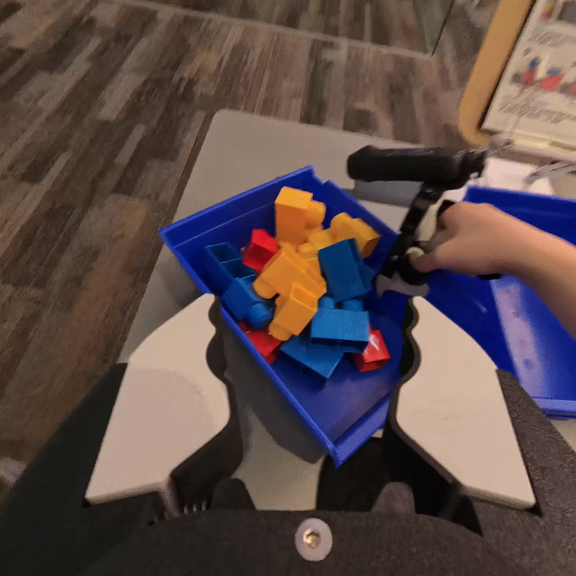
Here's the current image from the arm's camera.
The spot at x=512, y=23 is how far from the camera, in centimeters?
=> 37.7 centimeters
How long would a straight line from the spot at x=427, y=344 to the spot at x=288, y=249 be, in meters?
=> 0.278 meters
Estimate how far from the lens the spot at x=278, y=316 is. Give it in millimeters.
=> 344 millimeters
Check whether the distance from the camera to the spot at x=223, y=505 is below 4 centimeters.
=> no
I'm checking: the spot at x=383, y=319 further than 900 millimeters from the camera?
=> no
